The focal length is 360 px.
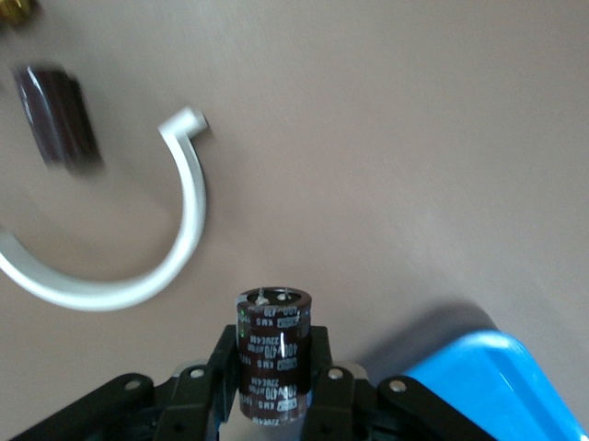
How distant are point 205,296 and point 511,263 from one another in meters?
0.245

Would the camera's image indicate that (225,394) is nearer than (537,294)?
Yes

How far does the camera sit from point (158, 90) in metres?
0.249

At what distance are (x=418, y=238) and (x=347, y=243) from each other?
5.5 cm

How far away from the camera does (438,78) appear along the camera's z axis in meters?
0.249

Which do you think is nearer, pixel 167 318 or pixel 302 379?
pixel 302 379

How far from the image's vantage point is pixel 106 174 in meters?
0.262

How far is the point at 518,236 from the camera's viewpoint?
27.6 centimetres

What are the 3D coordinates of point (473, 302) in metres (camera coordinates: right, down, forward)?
(0.143, 0.064, 0.289)

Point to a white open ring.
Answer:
(175, 247)

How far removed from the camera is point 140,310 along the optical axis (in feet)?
0.944

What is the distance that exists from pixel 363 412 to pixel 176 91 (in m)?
0.232

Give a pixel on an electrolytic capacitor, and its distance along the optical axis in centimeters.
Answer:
(271, 354), 12.9 centimeters

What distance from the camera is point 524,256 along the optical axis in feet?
0.919

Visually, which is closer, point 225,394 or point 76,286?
point 225,394

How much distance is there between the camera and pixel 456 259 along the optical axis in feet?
0.919

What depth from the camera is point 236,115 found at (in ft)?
0.831

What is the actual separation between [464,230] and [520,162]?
64mm

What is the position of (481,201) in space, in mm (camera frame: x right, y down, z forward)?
(140, -17, 269)
